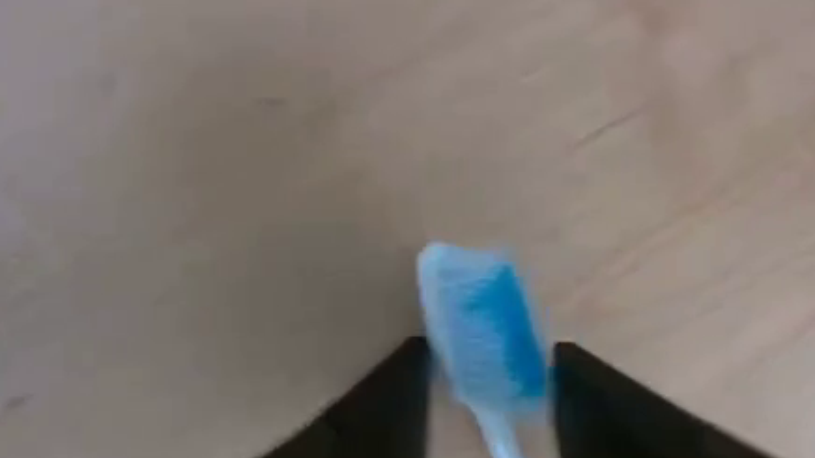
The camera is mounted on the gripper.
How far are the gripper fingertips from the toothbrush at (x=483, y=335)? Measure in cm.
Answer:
1.1 cm
